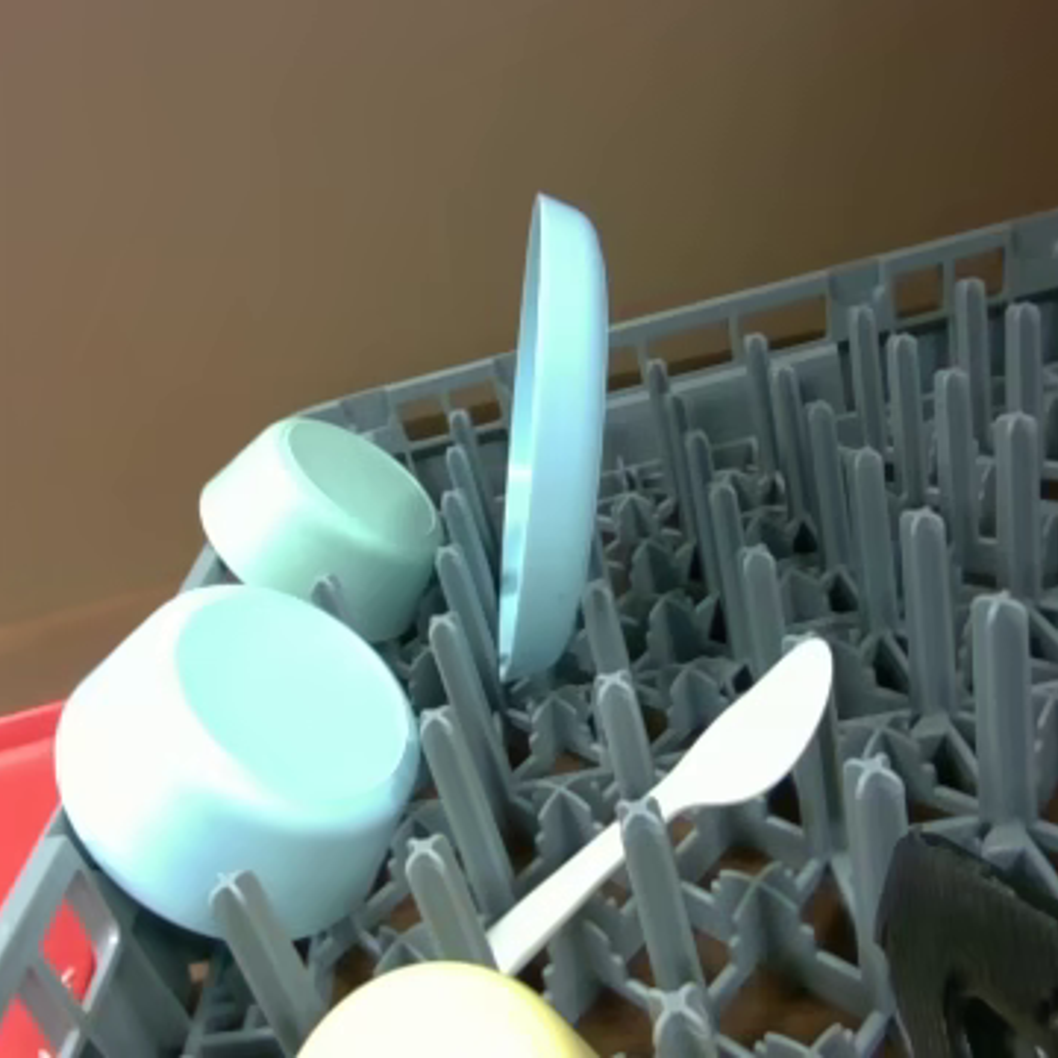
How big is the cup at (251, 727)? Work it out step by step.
Actual size ≈ 11.0 cm
Opposite edges: (158, 914), (312, 607)
Size in the image = sqrt((312 - 158)^2 + (914 - 607)^2) = 343 px
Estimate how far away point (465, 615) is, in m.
0.388
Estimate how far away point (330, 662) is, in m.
0.322
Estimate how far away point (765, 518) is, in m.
0.462
